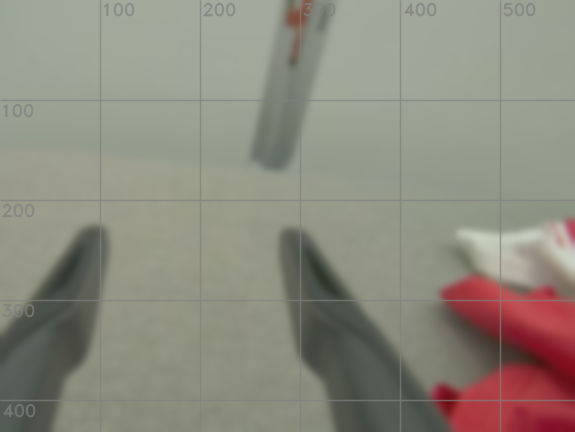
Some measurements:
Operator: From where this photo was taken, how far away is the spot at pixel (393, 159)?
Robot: Roughly 846 millimetres from the viewpoint.
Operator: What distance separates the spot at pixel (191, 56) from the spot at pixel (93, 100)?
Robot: roughly 172 millimetres
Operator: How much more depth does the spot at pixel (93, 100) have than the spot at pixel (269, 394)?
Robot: Roughly 426 millimetres.
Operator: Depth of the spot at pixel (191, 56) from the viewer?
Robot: Roughly 651 millimetres from the viewpoint.
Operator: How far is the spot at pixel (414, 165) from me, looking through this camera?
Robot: The spot at pixel (414, 165) sits about 866 millimetres away.
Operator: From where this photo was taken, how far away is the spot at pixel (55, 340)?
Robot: Around 68 millimetres.
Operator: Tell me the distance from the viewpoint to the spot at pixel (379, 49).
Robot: Depth: 729 millimetres.
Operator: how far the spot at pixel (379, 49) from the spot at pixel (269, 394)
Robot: Looks like 638 millimetres.
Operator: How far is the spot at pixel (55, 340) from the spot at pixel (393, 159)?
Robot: approx 819 millimetres
